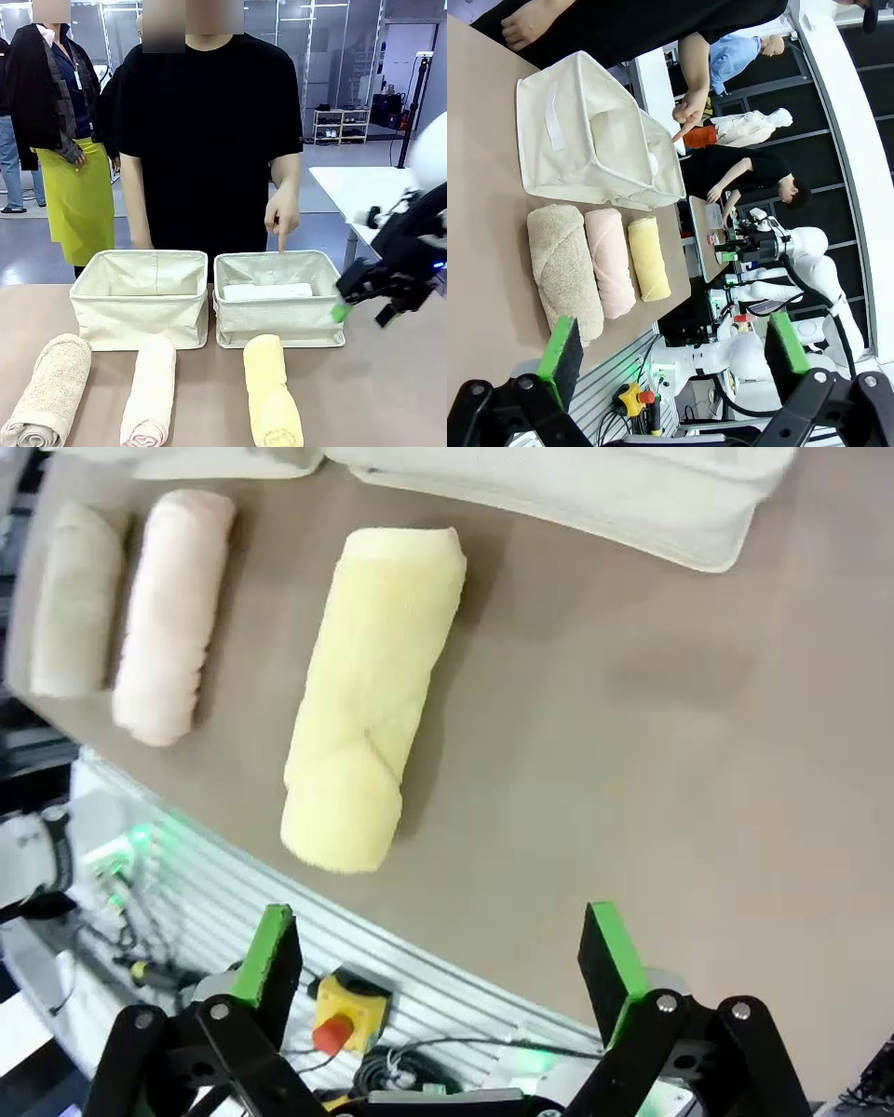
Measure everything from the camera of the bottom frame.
The breadth of the yellow towel located at [370, 698] is about seven centimetres.
